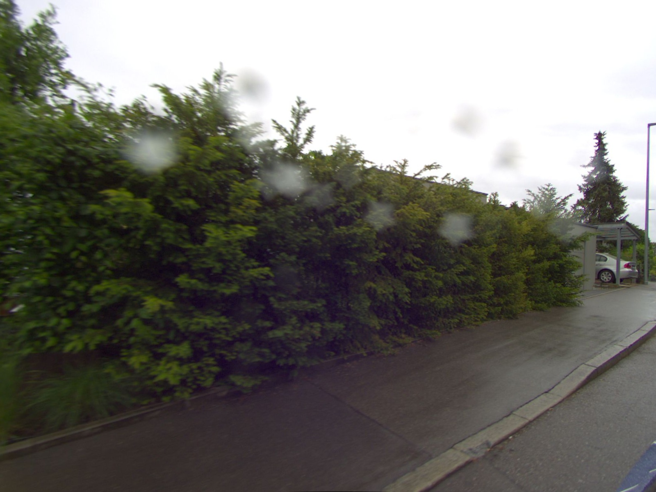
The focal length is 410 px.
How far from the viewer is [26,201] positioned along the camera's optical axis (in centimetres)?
316

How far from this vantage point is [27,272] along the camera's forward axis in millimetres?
3228

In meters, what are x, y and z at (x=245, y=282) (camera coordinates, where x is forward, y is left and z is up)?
(3.61, 0.72, -0.31)

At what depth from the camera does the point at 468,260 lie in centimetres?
623

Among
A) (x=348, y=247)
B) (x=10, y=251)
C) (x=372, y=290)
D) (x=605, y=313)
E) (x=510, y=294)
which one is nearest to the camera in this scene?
(x=10, y=251)

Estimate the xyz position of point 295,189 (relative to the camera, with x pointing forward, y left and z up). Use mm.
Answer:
(4549, 360, 608)

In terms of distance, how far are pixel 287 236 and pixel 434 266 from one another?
333 centimetres

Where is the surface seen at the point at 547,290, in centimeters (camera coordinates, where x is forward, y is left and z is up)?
(920, -502, -98)

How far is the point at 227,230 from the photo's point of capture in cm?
326

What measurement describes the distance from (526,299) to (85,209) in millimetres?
8430

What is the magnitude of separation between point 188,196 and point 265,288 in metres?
1.05

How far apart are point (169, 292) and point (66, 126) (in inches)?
59.9

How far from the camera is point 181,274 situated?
131 inches

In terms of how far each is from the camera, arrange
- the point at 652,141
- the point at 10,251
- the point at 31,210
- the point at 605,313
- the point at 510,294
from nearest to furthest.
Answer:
1. the point at 31,210
2. the point at 10,251
3. the point at 510,294
4. the point at 605,313
5. the point at 652,141

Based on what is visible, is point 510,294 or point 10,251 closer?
point 10,251

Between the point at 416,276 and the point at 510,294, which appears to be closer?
the point at 416,276

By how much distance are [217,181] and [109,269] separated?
3.88ft

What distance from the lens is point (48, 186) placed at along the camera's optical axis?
10.6 ft

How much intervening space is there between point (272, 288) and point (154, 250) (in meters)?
1.12

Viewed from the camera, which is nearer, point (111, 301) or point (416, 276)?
point (111, 301)

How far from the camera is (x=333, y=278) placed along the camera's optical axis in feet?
15.5

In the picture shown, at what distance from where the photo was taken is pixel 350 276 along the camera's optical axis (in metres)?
4.92

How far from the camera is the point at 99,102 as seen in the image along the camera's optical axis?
3.03 metres
